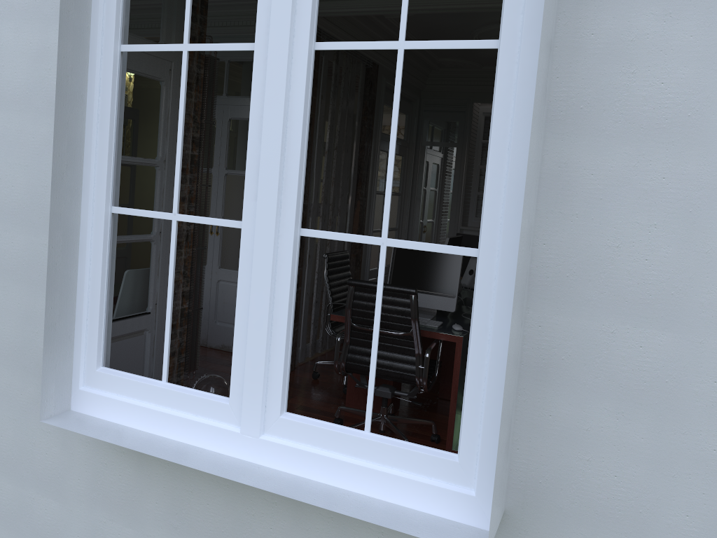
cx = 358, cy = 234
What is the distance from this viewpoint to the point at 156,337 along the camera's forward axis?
12.1 ft

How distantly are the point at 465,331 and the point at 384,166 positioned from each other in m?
3.27

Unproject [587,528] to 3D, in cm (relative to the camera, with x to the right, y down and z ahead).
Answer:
(61, 79, 166)

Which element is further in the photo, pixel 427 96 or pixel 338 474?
pixel 427 96

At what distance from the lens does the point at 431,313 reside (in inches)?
166

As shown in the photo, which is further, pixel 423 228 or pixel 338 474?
pixel 423 228

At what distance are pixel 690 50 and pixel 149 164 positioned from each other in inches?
110

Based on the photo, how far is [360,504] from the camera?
1708mm

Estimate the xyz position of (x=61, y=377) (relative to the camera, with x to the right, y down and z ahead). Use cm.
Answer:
(-103, 49, 214)

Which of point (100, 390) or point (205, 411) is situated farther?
point (100, 390)

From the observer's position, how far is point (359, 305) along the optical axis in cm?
363

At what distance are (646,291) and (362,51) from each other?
4511mm

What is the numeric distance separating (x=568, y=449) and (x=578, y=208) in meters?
0.65

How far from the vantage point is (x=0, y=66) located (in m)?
2.46

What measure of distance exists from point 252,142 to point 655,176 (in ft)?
3.69

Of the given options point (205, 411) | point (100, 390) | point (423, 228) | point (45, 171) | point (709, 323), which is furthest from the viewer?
point (423, 228)

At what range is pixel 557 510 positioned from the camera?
5.54 ft

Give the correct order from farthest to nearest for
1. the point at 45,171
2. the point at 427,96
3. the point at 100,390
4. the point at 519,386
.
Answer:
the point at 427,96 > the point at 45,171 > the point at 100,390 > the point at 519,386

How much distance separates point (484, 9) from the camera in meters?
4.08

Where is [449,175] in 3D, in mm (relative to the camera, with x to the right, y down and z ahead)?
(1341, -863, 9095)

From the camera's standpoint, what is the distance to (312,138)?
5021 mm

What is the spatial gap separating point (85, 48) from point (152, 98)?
1424 mm

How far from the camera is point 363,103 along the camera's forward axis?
237 inches
